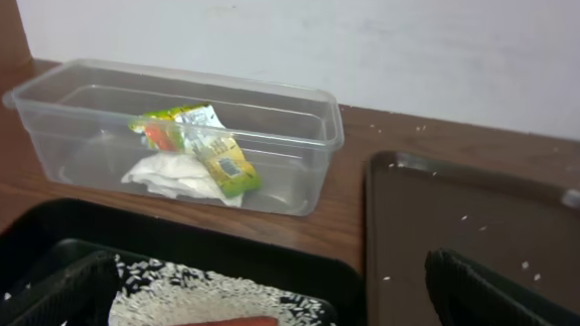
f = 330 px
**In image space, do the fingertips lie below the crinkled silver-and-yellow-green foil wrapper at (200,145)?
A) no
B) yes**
B)

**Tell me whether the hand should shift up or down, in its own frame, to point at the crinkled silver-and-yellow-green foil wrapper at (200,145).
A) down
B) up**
A)

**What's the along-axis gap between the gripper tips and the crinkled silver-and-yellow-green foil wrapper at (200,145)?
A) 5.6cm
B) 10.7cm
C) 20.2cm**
C)

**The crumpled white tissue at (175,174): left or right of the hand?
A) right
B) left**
B)

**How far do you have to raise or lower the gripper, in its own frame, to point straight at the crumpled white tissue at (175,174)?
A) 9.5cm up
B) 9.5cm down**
B)

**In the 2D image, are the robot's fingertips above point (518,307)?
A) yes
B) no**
A)

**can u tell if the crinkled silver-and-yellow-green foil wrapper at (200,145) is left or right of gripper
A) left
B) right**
A)

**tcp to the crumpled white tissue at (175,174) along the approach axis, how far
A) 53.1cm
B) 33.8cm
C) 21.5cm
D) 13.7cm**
C)

